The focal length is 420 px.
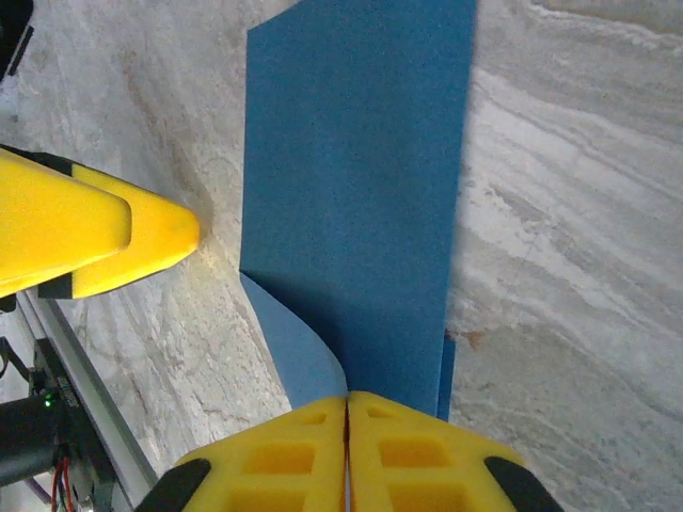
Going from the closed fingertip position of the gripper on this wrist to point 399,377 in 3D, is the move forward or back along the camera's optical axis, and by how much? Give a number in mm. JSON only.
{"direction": "forward", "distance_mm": 19}

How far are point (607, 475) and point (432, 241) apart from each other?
0.060m

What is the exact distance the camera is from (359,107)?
0.120 m

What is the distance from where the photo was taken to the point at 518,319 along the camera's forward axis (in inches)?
3.63

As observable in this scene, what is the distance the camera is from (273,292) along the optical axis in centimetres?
15.1

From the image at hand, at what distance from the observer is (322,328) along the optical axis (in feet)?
0.436

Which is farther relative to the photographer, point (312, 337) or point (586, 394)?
point (312, 337)

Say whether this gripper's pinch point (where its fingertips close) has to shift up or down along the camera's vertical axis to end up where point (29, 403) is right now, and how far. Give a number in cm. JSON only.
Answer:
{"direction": "down", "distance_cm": 8.4}

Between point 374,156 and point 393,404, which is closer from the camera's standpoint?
point 393,404

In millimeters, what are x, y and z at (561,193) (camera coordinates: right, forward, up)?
(45, 85, 13)

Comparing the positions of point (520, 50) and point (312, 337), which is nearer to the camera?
point (520, 50)

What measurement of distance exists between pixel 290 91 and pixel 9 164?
3.25 inches

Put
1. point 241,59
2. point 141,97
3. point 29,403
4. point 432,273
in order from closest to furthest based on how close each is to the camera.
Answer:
1. point 432,273
2. point 241,59
3. point 141,97
4. point 29,403

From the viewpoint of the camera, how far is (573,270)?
0.276 ft

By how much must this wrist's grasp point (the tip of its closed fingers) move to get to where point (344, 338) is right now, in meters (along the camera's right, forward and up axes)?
(-0.001, 0.033, 0.011)

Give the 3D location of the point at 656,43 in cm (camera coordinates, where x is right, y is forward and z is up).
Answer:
(5.6, 7.3, 3.8)

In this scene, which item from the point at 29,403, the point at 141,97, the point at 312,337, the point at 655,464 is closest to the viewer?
the point at 655,464

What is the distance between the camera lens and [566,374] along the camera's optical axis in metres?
0.086

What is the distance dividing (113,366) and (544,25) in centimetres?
30.1

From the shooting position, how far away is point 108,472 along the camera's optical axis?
0.291m

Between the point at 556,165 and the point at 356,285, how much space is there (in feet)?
0.199

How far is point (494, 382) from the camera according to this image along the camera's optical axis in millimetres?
97

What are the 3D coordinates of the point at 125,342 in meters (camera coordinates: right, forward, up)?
(-0.138, 0.262, -0.055)

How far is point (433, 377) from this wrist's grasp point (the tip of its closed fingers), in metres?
0.025

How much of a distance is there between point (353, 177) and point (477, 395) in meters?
0.067

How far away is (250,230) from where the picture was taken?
16.0 centimetres

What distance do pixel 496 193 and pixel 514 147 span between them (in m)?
0.011
